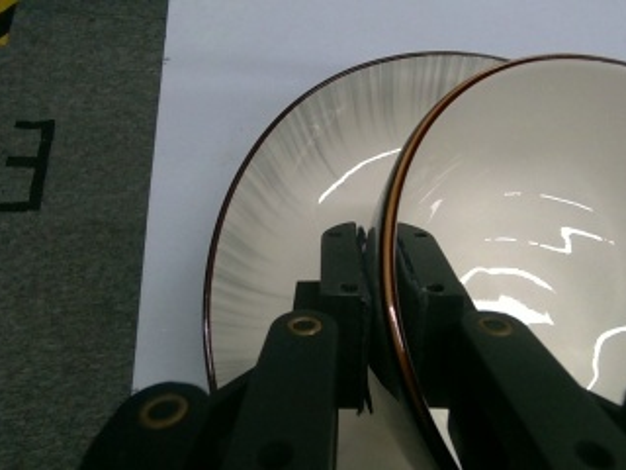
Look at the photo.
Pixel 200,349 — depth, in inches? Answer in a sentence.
Pixel 200,349 has a depth from the camera of 5.2 inches.
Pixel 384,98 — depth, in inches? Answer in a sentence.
Pixel 384,98 has a depth from the camera of 5.9 inches.
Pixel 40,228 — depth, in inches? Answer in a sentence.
Pixel 40,228 has a depth from the camera of 29.9 inches.
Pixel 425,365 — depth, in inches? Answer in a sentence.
Pixel 425,365 has a depth from the camera of 2.9 inches.
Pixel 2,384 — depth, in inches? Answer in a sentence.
Pixel 2,384 has a depth from the camera of 26.3 inches.
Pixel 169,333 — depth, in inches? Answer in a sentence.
Pixel 169,333 has a depth from the camera of 5.2 inches.
